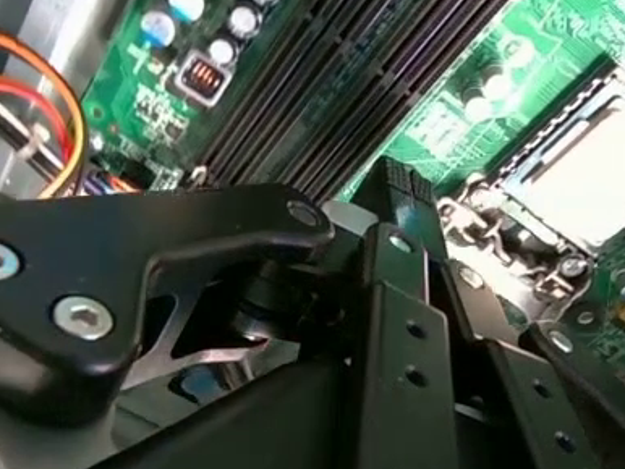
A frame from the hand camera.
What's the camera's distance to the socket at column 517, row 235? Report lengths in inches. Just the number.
7.0

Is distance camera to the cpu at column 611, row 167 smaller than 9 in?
yes

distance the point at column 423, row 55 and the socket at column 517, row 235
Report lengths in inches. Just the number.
2.4

